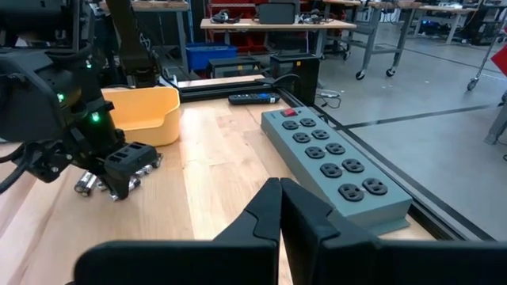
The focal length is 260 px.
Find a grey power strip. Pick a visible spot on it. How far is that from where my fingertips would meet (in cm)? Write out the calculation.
Where the fingertips would meet: pixel (279, 187), depth ~ 10.9 cm
Grey power strip: pixel (356, 188), depth ~ 34.6 cm
Ahead = object depth - fingertip depth = 34.6 - 10.9 = 23.7 cm
Right of the fingertips ~ 12.8 cm
Down from the fingertips ~ 4.2 cm
Total distance = sqrt(ahead**2 + right**2 + down**2) = sqrt(23.7**2 + 12.8**2 + 4.2**2) = 27.3 cm
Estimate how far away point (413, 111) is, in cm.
256.1
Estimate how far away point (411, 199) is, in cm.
33.2
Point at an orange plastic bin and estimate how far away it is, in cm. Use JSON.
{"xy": [145, 114], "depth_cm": 58.9}
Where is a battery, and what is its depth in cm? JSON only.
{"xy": [85, 178], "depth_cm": 40.1}
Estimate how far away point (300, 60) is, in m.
2.345
